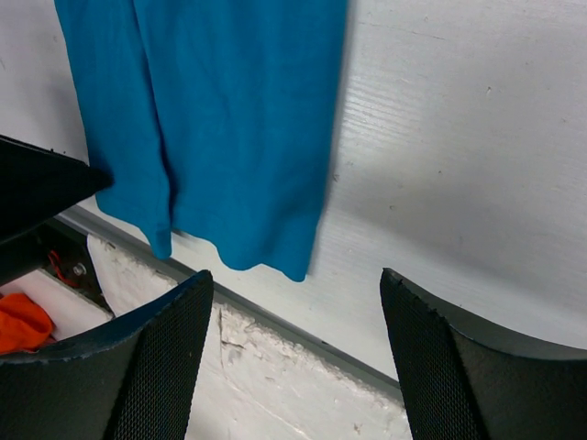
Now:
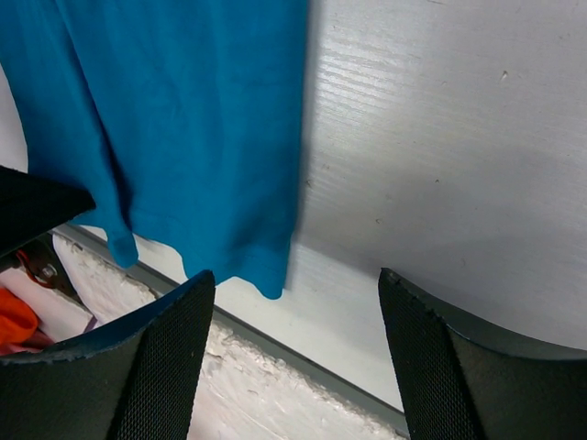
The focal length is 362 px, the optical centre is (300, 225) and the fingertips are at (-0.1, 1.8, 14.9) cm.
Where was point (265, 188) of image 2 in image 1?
[299, 181]
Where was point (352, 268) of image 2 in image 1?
[368, 250]
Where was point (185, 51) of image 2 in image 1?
[241, 70]
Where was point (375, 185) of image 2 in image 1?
[389, 177]
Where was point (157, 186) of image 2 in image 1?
[201, 184]
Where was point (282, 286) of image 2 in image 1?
[306, 271]
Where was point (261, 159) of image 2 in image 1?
[298, 157]
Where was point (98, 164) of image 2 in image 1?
[154, 164]
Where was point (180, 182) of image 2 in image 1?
[222, 180]
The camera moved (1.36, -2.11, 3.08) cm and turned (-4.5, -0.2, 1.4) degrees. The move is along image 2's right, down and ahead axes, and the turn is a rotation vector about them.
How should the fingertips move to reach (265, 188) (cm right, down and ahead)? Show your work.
Same point in image 1: (299, 181)
Lens distortion: small
Without the rotation = (299, 181) rotated by (4.5, 0.2, -1.4) degrees = (299, 152)
Disparity in y = 152 − 188 = -36 px
Pixels from centre = 152 − 225 = -73 px
Depth = (focal length × move down − pixels from centre × move ahead) / disparity = (362 × (-2.11) − (-73) × 3.08) / (-36) = (-763.82 − (-224.84)) / (-36) = -538.98 / (-36) = 15.0 cm
Right of the camera = (x − centre x) × depth / focal length = (265 − 300) × 15.0 / 362 = -1.5 cm
Down from the camera = (y − centre y) × depth / focal length = (188 − 225) × 15.0 / 362 = -1.5 cm
From the fingertips = (right, down, depth) − fingertips = (-1.5, -1.5, 15.0) − (-0.1, 1.8, 14.9) = (-1.4, -3.3, 0.1) cm
Between the fingers? no
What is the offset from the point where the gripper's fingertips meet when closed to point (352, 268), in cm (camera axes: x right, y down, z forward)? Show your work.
Same point in image 1: (368, 250)
Lens distortion: small
Without the rotation = (368, 250) rotated by (4.5, 0.2, -1.4) degrees = (369, 220)
Disparity in y = 220 − 268 = -48 px
Pixels from centre = 220 − 225 = -5 px
Depth = (focal length × move down − pixels from centre × move ahead) / disparity = (362 × (-2.11) − (-5) × 3.08) / (-48) = (-763.82 − (-15.4)) / (-48) = -748.42 / (-48) = 15.6 cm
Right of the camera = (x − centre x) × depth / focal length = (352 − 300) × 15.6 / 362 = 2.2 cm
Down from the camera = (y − centre y) × depth / focal length = (268 − 225) × 15.6 / 362 = 1.9 cm
From the fingertips = (right, down, depth) − fingertips = (2.2, 1.9, 15.6) − (-0.1, 1.8, 14.9) = (2.3, 0.1, 0.7) cm
Between the fingers? maybe
